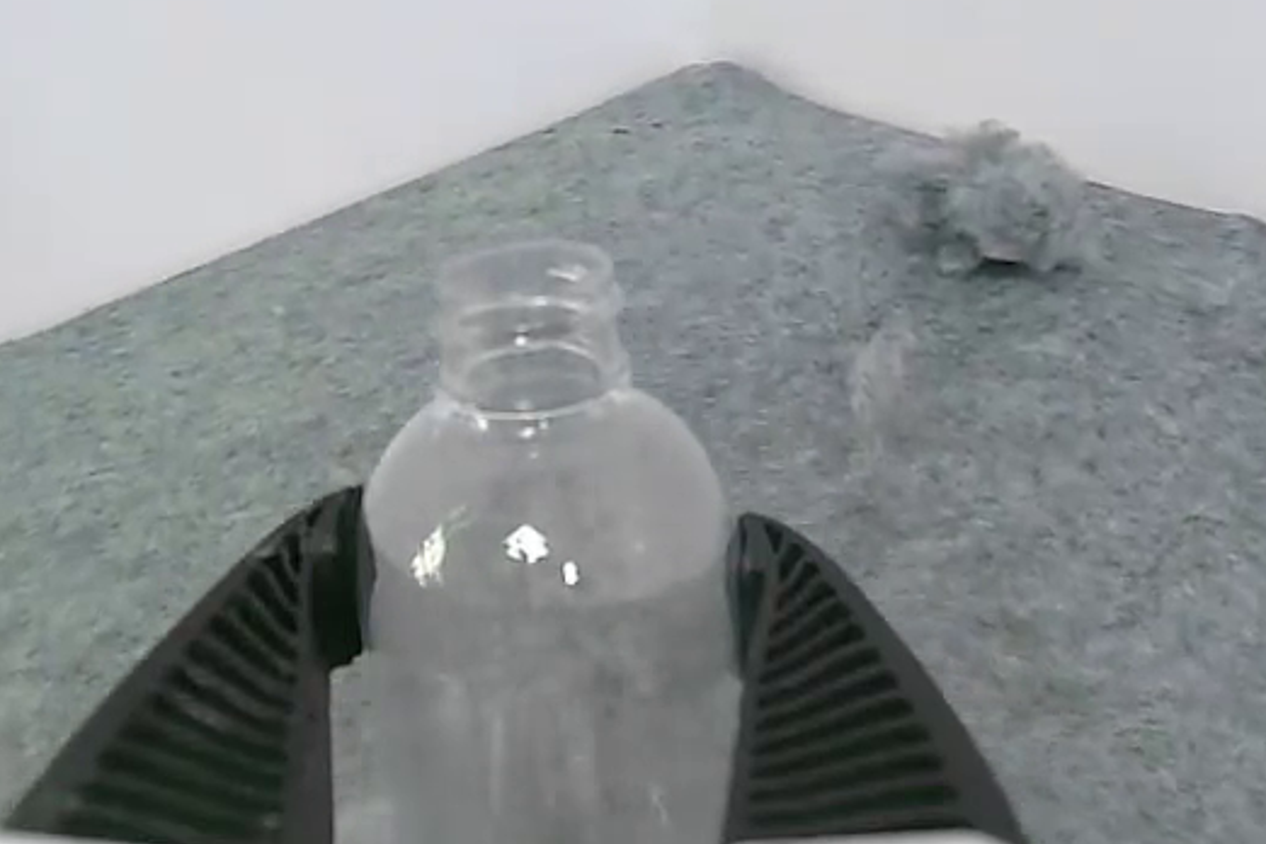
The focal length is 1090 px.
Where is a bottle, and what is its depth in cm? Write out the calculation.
Location: (546, 517)
Edges: (377, 567), (723, 567)
Apparent size = 723 − 377 = 346 px
True size ≈ 3.9 cm
Depth = focal length × true size / apparent size = 1090 × 3.9 / 346 = 12.3 cm
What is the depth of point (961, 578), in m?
0.277
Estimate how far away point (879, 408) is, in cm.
33.6
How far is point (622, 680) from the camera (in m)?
0.121
